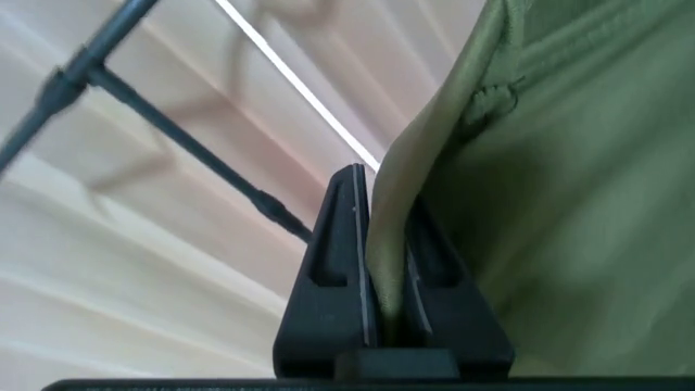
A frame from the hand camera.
Operator: camera-to-point at (x=70, y=335) minus camera-to-point at (x=205, y=110)? Give it in mm. Return JSON.
Robot: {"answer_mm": 177}
Operator: How far do you reckon the point at (x=123, y=352) is from the point at (x=416, y=88)? Give it in mm. Return JSON.
Robot: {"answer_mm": 909}
Operator: Are the camera and the point at (x=177, y=345) more than 2000 millimetres apart? Return JSON.
Robot: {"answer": false}
Operator: From where this photo was taken, how far away is the point at (x=416, y=88)? Give it in mm. Return JSON.
Robot: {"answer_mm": 700}
Operator: The point at (x=102, y=298) vs the point at (x=142, y=158): is the first one farther from the camera? Return JSON.
Robot: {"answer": true}
Operator: What's the distance from my viewpoint to the point at (x=123, y=352)? Give it in mm. Return JSON.
Robot: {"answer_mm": 845}
